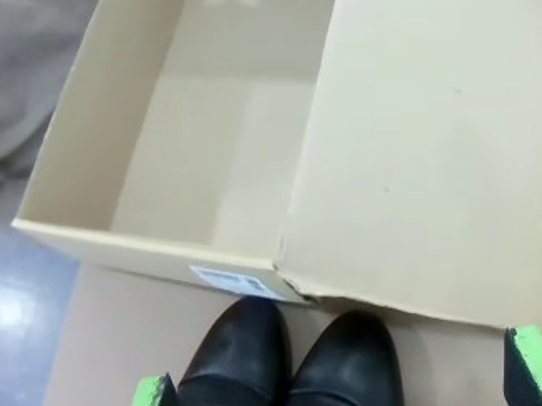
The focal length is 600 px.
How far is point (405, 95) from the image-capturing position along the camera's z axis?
0.39m

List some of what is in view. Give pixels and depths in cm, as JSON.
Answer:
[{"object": "shoes", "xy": [320, 403], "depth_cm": 39.0}, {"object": "box", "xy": [199, 106], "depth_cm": 55.7}]

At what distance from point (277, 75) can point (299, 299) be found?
21.9cm

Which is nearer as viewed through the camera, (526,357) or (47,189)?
(526,357)

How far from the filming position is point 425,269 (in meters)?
0.36

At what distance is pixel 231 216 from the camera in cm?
50.7

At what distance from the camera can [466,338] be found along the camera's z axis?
418 millimetres

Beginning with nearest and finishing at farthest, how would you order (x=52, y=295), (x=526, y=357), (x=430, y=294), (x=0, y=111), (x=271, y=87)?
(x=526, y=357), (x=430, y=294), (x=271, y=87), (x=0, y=111), (x=52, y=295)

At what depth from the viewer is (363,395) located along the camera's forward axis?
1.272ft

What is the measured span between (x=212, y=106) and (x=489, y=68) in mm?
253

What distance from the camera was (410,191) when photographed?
0.37m

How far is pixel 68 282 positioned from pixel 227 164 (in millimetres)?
1238

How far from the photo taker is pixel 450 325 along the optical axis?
0.42 metres

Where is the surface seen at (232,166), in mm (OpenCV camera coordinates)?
(-33, -32, 524)

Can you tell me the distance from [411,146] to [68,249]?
10.61 inches

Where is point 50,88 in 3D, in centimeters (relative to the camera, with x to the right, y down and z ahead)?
(-26.3, -13.3, 67.6)

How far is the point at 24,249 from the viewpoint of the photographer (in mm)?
1706

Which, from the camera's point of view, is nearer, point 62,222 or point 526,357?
point 526,357
